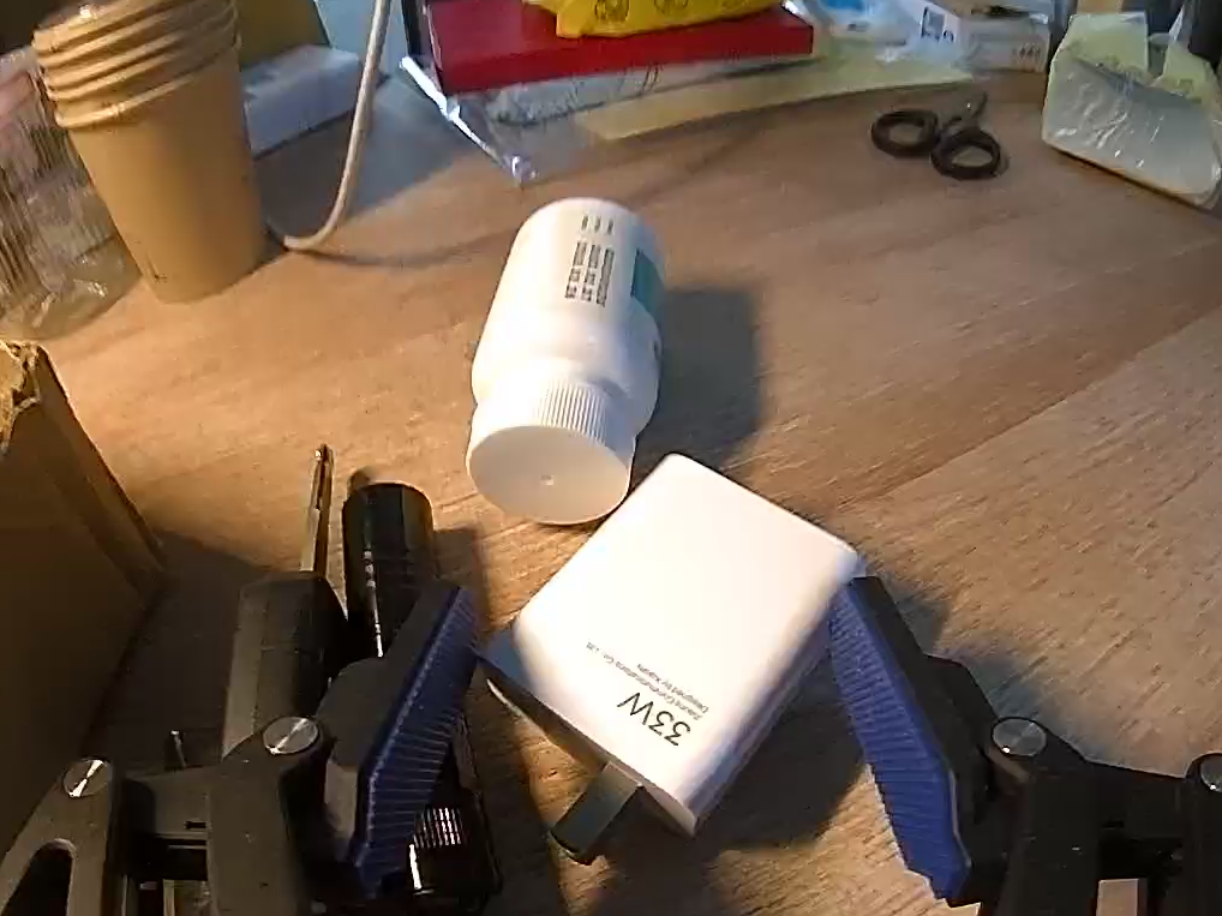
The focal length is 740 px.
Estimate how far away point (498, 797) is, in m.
0.122
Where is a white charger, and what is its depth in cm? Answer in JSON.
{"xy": [674, 638], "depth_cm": 11.5}
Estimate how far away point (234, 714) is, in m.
0.097
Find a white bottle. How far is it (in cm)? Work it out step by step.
Position in the image: (567, 361)
Edges: (477, 349), (658, 370)
Size in the image = sqrt((658 - 477)^2 + (370 - 349)^2) = 182 px
Actual size: about 4.0 cm
Distance from the camera = focal length * actual size / size in the image = 740 * 4.0 / 182 = 16.3 cm
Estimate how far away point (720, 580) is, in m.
0.122
